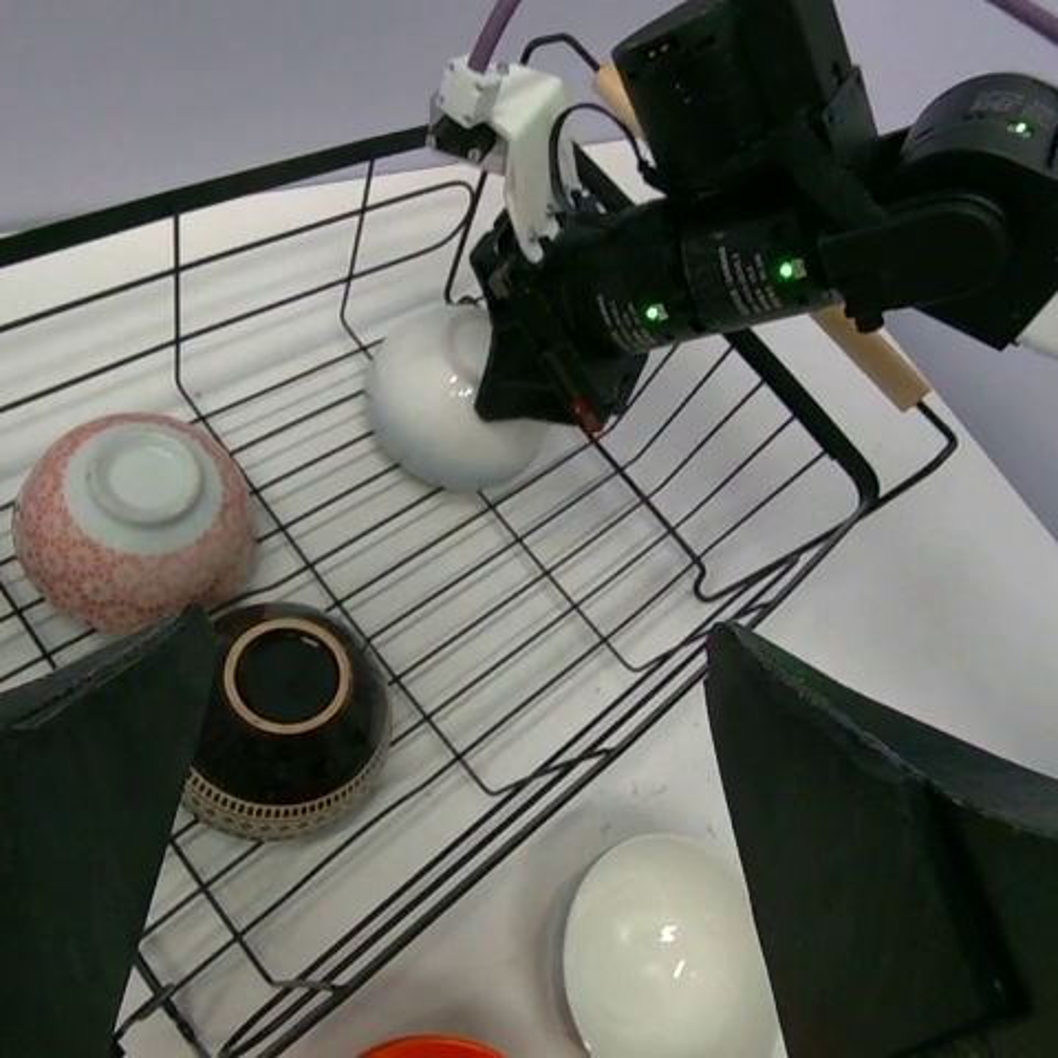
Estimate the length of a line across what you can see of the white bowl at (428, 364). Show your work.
Physical span ≈ 11.1 cm
Opposite edges: (402, 322), (491, 487)
Span in pixels = √((491 − 402)² + (487 − 322)²) = 187 px
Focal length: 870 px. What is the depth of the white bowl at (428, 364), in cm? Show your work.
Distance from the camera = focal length × physical span ÷ span in pixels = 870 × 11.1 ÷ 187 = 51.6 cm
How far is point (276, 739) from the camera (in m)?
0.358
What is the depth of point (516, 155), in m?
0.341
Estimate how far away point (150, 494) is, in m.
0.395
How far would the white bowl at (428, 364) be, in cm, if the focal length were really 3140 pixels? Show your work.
Distance from the camera = focal length × physical span ÷ span in pixels = 3140 × 11.1 ÷ 187 = 186.4 cm
